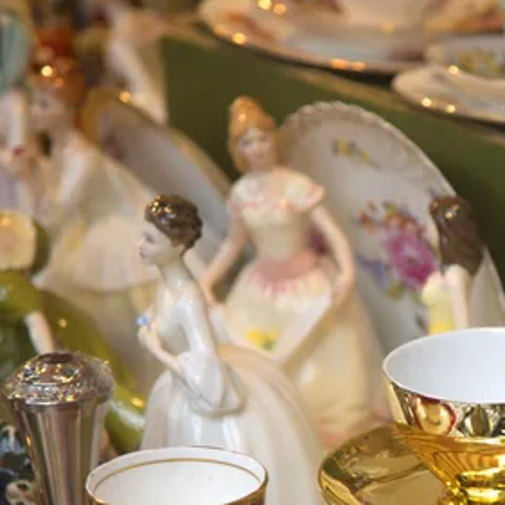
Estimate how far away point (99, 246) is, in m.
1.632
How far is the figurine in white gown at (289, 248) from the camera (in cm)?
156.3
